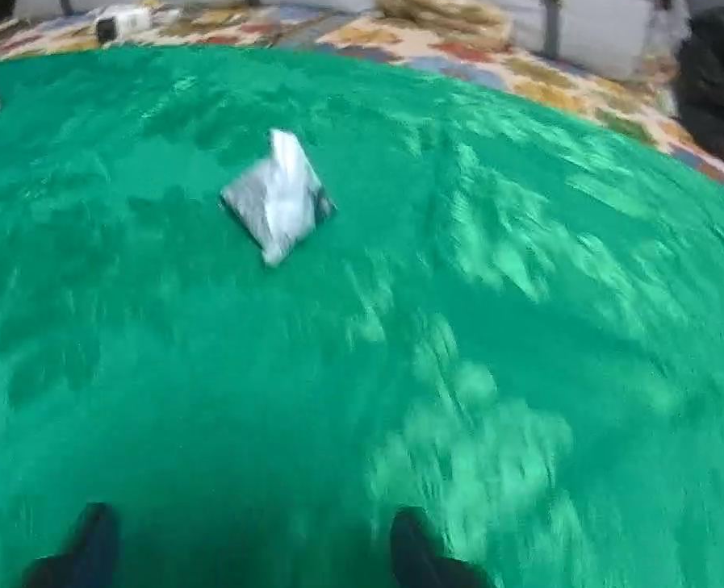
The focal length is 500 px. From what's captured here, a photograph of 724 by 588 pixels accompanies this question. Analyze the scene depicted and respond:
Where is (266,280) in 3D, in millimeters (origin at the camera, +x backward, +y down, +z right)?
(-214, -6, -41)

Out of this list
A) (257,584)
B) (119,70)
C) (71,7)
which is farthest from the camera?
(71,7)

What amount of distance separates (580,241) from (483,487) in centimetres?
18.2

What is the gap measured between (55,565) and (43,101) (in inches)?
18.50

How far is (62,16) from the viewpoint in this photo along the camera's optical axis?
114.0cm

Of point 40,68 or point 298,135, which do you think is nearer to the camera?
point 298,135

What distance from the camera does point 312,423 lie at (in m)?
0.16

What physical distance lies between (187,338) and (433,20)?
1.07 m

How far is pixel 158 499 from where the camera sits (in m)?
0.13

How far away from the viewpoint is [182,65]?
0.45 m

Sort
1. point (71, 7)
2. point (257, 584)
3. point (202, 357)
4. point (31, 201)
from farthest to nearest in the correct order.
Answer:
1. point (71, 7)
2. point (31, 201)
3. point (202, 357)
4. point (257, 584)

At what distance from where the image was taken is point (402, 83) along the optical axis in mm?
442

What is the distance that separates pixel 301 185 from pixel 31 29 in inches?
56.81

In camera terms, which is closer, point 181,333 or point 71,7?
point 181,333

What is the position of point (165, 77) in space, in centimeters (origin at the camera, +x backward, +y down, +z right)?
(-42.5, -21.8, -17.5)

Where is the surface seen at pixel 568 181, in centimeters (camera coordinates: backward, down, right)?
(-33.9, -8.6, 15.4)

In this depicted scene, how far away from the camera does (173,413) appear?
158 mm

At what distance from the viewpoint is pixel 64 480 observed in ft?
0.43

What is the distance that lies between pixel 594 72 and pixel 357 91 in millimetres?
922

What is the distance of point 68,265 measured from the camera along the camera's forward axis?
0.688 ft

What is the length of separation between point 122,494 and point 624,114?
0.99 m

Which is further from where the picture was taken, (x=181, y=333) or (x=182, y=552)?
(x=181, y=333)

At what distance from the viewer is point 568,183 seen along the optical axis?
336mm
